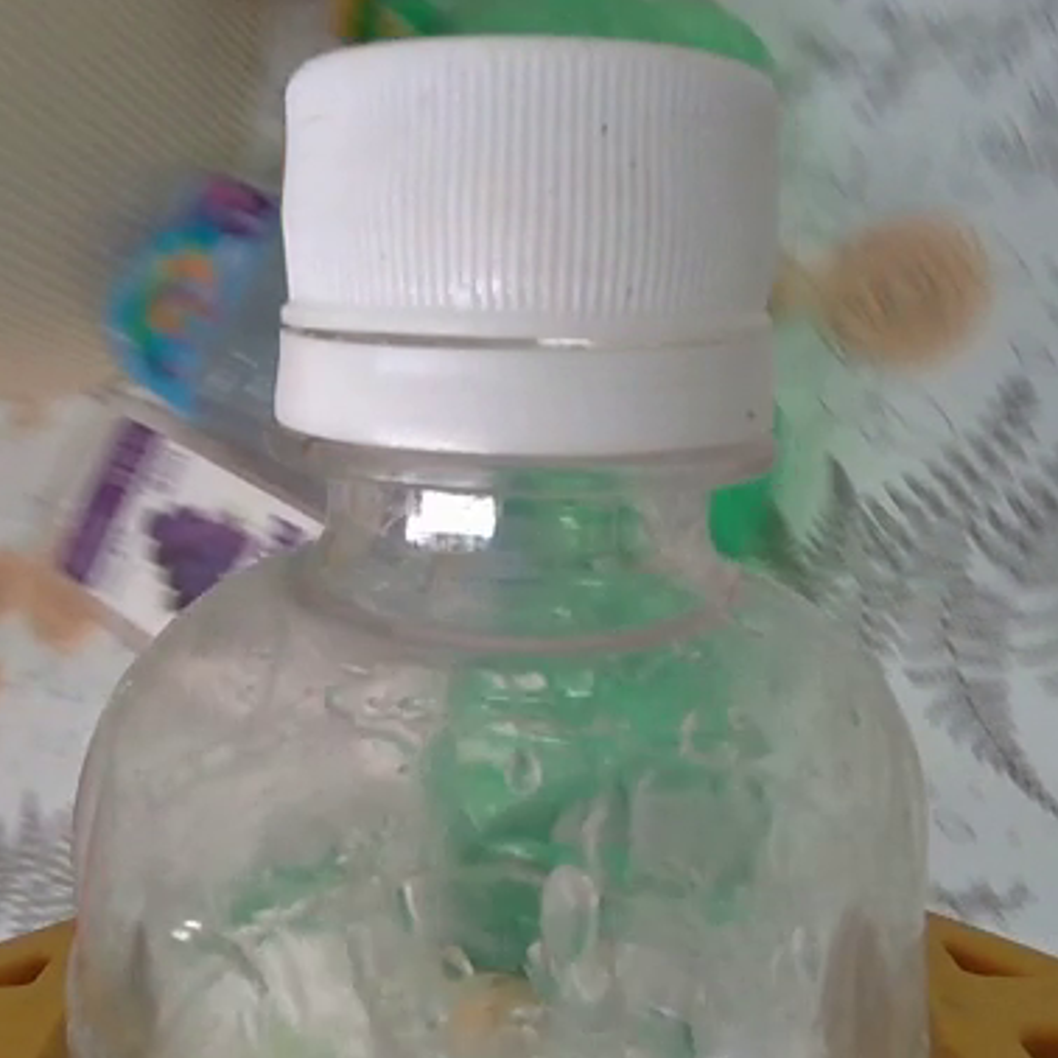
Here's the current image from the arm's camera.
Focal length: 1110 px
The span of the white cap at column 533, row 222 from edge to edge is 32 mm.
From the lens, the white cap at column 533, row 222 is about 63 mm away.
